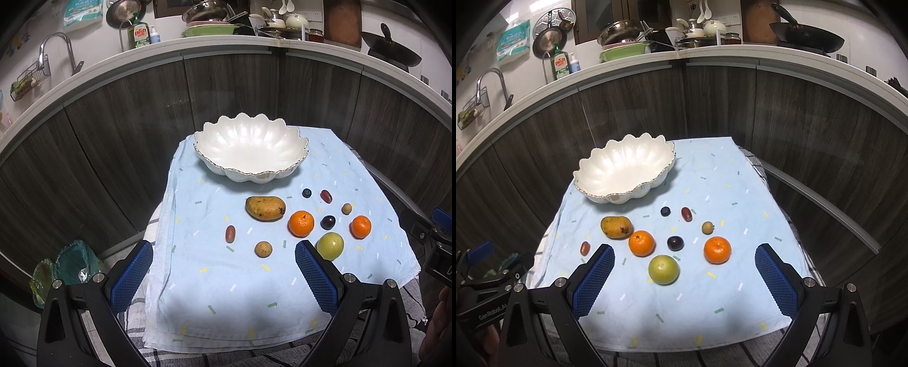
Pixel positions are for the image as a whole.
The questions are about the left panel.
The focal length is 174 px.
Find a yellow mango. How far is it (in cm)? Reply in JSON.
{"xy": [265, 208], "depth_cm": 30.0}
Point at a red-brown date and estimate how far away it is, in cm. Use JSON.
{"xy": [230, 233], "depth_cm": 29.0}
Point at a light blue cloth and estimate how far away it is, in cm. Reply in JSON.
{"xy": [226, 296], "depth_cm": 22.5}
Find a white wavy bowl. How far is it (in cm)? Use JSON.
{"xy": [251, 147], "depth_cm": 48.0}
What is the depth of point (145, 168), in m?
0.587
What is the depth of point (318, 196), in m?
0.346
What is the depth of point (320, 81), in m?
0.488
